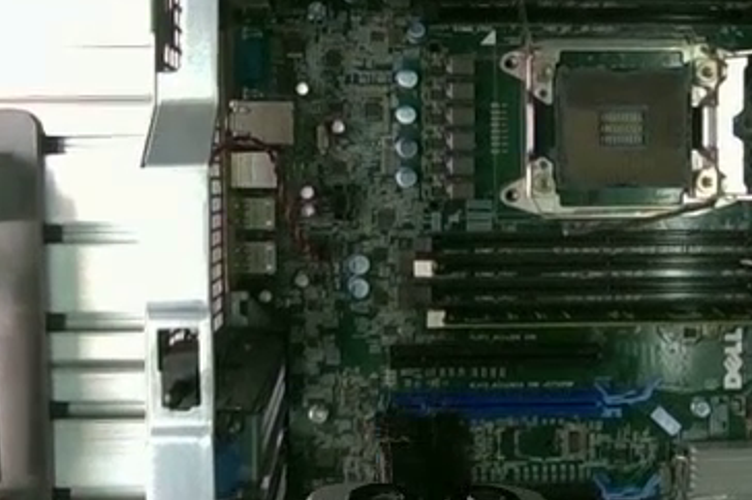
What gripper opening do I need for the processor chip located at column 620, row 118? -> 5.7 cm.
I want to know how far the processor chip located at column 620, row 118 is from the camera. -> 34.5 cm.
